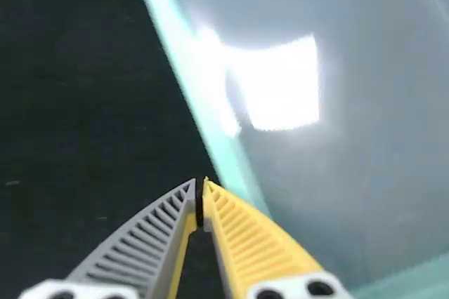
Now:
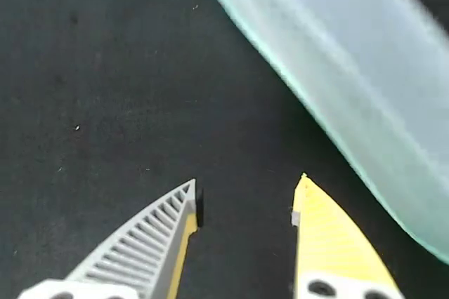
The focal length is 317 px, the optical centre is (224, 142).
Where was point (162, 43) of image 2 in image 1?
[99, 61]
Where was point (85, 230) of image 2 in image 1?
hidden
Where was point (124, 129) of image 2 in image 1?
[73, 170]
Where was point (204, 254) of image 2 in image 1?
out of view
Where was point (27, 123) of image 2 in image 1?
out of view
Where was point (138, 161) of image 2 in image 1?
[94, 205]
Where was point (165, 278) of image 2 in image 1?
on the gripper
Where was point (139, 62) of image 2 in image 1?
[76, 88]
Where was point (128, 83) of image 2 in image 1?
[68, 115]
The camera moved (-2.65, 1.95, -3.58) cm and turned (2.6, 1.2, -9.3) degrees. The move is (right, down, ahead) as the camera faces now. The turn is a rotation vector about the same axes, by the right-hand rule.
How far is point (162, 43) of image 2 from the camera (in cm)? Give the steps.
In image 1: (99, 61)
Lens distortion: small
With the camera's turn undone = (99, 61) rotated by (-2.6, -1.2, 9.3) degrees = (106, 56)
Parallax in x = 106 - 162 = -56 px
Pixels from centre = 106 - 224 = -118 px
Depth = (focal length * move right - pixels from centre * move ahead) / parallax = (317 * (-2.65) - (-118) * (-3.58)) / (-56) = (-840.05 - 422.44) / (-56) = -1262.49 / (-56) = 22.5 cm
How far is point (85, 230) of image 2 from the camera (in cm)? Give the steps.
In image 1: hidden, so can't triangulate
Estimated depth ≈ 21.9 cm
